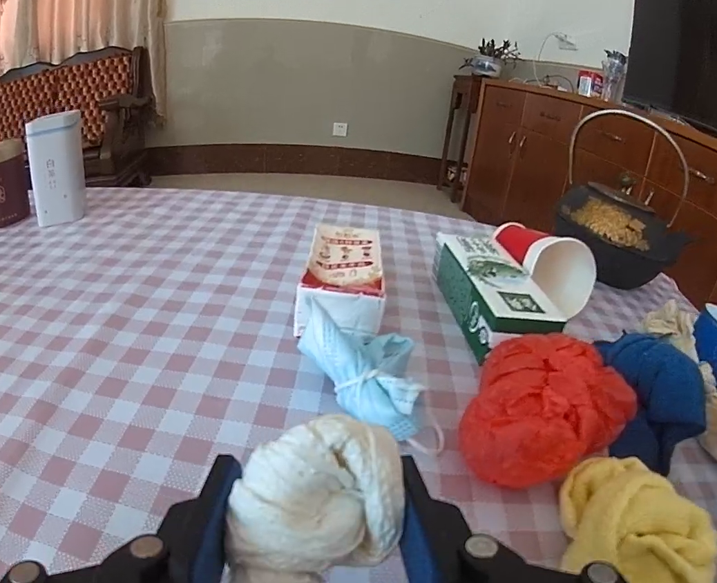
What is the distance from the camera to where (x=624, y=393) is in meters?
0.17

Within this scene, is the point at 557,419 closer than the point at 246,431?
Yes

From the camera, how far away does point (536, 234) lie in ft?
1.08

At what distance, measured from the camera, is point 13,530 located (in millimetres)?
103

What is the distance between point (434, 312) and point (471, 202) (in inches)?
80.79

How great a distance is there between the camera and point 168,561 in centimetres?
6.0

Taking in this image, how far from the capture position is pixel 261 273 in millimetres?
320

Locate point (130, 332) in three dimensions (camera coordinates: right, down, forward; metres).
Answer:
(-0.139, 0.022, 0.232)

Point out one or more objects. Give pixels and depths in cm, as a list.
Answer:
- checked tablecloth (13, 373): 18.2 cm
- dark blue cloth (662, 393): 18.7 cm
- balled blue face mask (365, 373): 18.6 cm

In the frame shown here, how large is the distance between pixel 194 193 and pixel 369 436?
18.84 inches

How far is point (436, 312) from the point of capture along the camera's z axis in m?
0.30

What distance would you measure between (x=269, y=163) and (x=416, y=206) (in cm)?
92.9

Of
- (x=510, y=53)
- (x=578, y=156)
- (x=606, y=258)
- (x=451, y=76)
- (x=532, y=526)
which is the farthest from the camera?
(x=451, y=76)

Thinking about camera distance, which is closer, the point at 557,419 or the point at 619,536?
the point at 619,536

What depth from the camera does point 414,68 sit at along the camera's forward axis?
2.35 m

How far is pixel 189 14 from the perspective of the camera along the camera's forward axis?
1938mm

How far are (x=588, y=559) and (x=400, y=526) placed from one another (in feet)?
0.26

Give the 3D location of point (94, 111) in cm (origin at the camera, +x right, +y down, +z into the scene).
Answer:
(-139.5, -106.4, 185.4)
